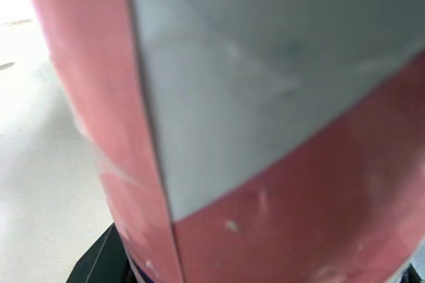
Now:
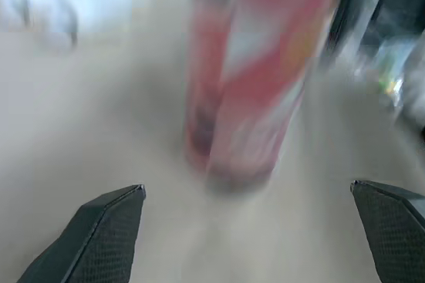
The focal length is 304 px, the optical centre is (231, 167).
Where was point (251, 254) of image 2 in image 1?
out of view
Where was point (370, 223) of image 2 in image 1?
on the gripper
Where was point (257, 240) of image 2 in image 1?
out of view
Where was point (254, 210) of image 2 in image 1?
out of view
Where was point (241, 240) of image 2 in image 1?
out of view
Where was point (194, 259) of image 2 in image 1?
out of view
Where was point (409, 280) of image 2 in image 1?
on the gripper
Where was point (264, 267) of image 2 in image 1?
out of view
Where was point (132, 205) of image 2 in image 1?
on the gripper
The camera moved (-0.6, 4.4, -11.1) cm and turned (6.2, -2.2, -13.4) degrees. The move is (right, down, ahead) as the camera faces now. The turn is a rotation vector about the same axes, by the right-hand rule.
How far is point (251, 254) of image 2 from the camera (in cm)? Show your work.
In image 1: out of view, so can't triangulate
Depth ≈ 15.3 cm
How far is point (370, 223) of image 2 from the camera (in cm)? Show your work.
In image 1: it moves with the camera, so can't triangulate
Depth ≈ 9.3 cm
